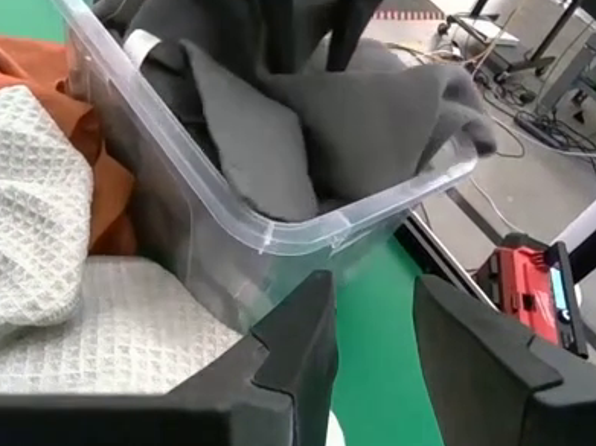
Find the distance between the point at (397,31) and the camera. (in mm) 2789 mm
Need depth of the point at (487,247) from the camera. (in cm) 178.7 cm
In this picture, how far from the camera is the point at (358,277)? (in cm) 40.5 cm
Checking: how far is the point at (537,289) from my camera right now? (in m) 1.160 m
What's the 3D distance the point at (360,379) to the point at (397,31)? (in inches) 109.8 in
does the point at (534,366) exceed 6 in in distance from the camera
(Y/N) N
